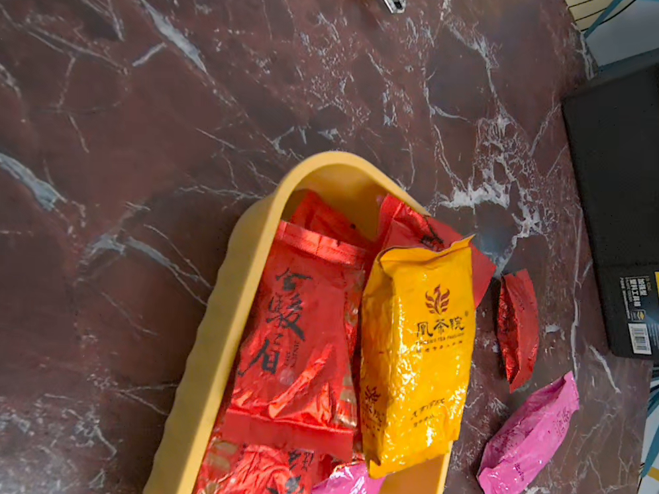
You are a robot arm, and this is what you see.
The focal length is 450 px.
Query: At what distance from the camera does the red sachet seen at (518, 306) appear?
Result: about 40.6 centimetres
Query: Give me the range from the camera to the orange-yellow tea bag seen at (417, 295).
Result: about 20.2 centimetres
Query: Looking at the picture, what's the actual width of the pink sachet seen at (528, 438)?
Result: about 5.2 centimetres
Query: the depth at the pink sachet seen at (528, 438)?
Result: about 40.4 centimetres
